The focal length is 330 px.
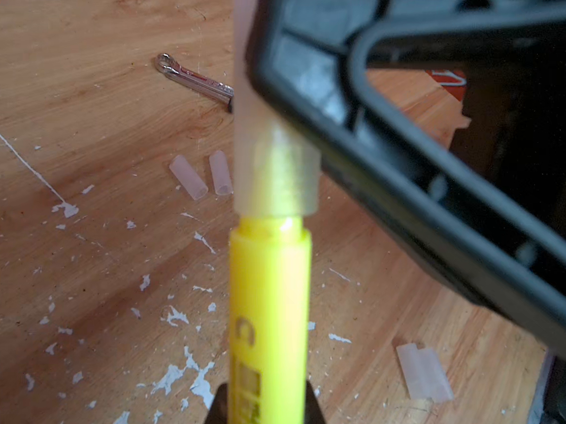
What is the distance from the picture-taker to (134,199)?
0.837 ft

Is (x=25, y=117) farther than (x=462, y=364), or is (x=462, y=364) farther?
(x=462, y=364)

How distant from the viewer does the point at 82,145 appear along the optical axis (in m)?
0.261

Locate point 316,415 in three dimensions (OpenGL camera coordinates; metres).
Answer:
(0.008, -0.047, -0.082)

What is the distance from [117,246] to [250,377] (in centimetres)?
20.8

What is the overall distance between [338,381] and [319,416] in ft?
0.586

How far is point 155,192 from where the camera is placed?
0.265m

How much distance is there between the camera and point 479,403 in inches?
10.96

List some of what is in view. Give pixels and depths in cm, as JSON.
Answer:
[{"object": "yellow pen", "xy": [270, 336], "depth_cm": 5.6}]

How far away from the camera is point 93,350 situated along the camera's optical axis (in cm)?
19.5

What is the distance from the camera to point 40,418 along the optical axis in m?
0.171

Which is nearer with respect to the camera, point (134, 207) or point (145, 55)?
point (134, 207)

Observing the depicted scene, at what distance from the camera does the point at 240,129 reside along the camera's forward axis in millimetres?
53

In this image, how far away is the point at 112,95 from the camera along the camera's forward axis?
29.8 centimetres

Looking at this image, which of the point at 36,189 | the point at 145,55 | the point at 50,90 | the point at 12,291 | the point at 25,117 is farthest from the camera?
the point at 145,55

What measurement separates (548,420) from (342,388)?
0.636ft

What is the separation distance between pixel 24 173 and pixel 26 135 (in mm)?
35

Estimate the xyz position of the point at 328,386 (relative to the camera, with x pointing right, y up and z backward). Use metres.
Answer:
(0.031, -0.116, -0.240)
